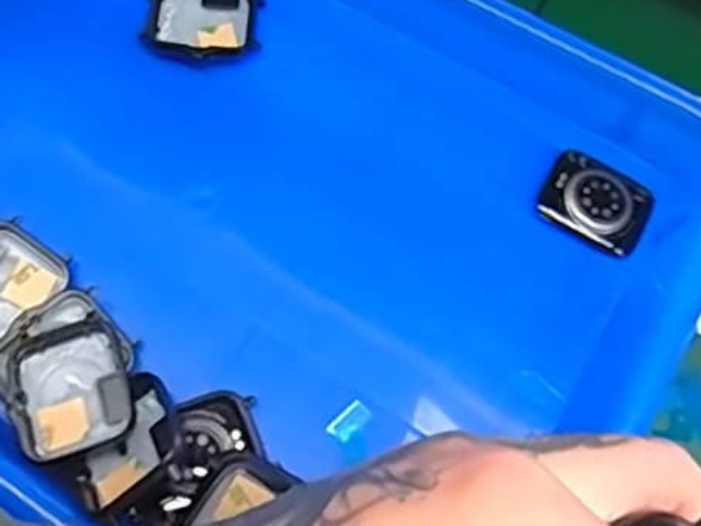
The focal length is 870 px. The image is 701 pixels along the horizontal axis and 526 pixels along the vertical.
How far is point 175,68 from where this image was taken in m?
0.342

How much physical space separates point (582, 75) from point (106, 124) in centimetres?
18.4

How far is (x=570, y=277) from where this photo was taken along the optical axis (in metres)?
0.331

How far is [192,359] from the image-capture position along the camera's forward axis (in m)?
0.305

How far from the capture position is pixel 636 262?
0.333 metres

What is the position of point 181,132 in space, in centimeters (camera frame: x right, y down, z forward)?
(-6.6, -5.1, 33.3)

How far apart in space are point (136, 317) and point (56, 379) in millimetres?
36

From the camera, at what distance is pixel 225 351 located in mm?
309

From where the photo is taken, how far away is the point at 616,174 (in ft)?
1.110

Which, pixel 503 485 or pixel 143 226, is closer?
pixel 503 485

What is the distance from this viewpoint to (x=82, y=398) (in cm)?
28.5

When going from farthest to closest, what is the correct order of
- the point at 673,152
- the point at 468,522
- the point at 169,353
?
the point at 673,152, the point at 169,353, the point at 468,522

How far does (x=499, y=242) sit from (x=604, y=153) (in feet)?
0.174

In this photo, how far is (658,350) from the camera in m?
0.298

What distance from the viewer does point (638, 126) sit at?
0.336m

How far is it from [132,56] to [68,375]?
135 millimetres

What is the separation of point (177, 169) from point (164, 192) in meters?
0.011

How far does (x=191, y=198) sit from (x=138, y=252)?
28 mm

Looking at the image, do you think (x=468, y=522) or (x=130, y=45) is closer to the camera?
(x=468, y=522)

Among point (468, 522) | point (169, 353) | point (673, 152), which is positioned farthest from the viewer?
point (673, 152)

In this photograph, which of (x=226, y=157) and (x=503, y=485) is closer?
(x=503, y=485)

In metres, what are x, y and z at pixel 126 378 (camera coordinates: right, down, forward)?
(-0.074, 0.038, 0.285)

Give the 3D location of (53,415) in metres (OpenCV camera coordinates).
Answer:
(-0.098, 0.050, 0.282)
